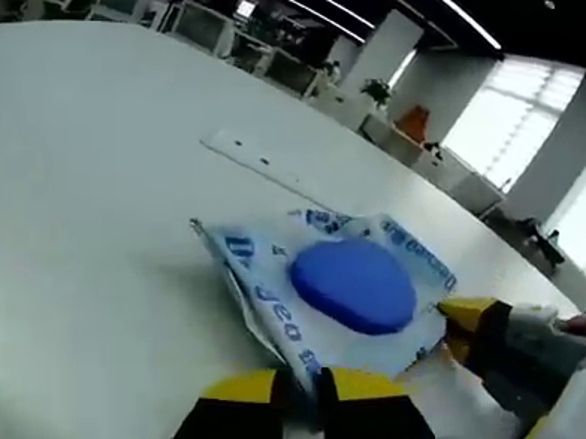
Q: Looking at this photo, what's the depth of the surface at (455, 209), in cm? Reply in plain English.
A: The surface at (455, 209) appears at a camera distance of 84.8 cm.
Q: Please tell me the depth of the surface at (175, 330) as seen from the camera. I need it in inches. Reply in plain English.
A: The surface at (175, 330) appears at a camera distance of 4.9 in.
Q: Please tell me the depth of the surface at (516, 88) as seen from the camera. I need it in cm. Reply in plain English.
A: In camera coordinates, the surface at (516, 88) has a depth of 312.7 cm.
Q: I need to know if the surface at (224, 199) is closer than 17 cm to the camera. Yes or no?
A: No
